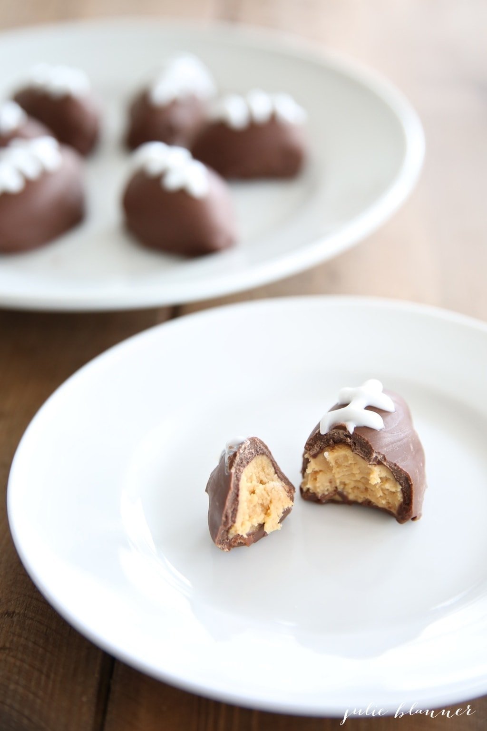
need width of the chocolate football truffle at (366, 454) Answer: Approximately 3.0cm
Camera distance of the chocolate football truffle at (366, 454)? Answer: Approximately 27.5cm
